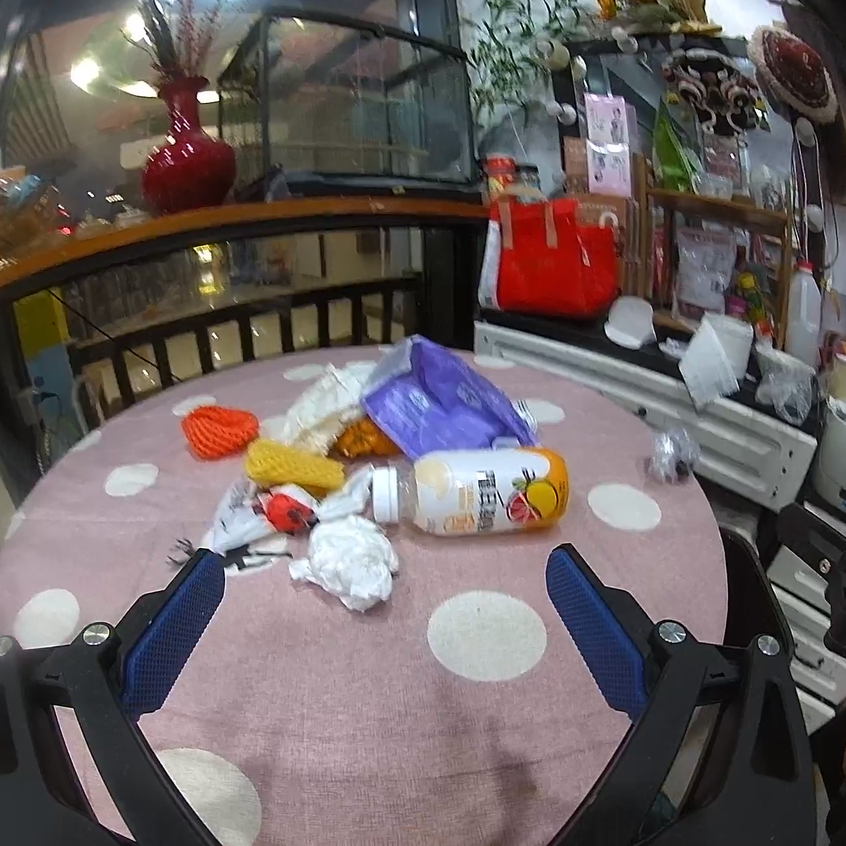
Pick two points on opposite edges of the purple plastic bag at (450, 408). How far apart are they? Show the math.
Actual span ≈ 9.9 cm
Edge pixels: (402, 453), (484, 377)
Span in pixels = √((484 - 402)² + (453 - 377)²) = 112 px
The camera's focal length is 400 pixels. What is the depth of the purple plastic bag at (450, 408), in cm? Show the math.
Distance from the camera = focal length × actual span / span in pixels = 400 × 9.9 / 112 = 35.4 cm
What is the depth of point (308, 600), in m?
0.237
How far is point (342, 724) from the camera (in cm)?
16.1
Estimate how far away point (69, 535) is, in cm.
28.0
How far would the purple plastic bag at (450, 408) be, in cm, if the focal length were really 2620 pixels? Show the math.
Distance from the camera = focal length × actual span / span in pixels = 2620 × 9.9 / 112 = 231.6 cm
